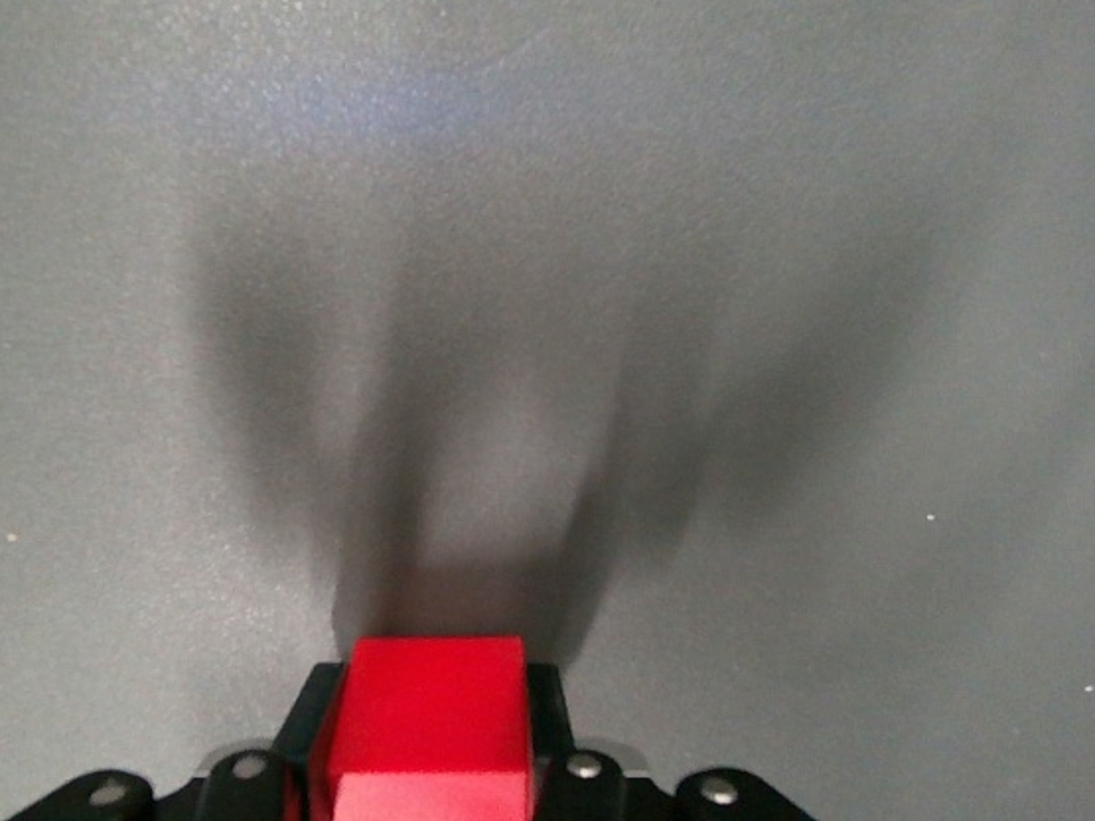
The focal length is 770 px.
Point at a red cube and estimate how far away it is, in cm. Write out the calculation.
Location: (431, 766)
Endpoints: (328, 767), (531, 767)
Span in the image = 531 - 328 = 203 px
Physical span: about 3.4 cm
Distance = focal length * physical span / span in the image = 770 * 3.4 / 203 = 12.9 cm
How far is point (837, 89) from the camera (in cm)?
12.6
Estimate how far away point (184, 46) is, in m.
0.120
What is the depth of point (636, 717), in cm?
17.2
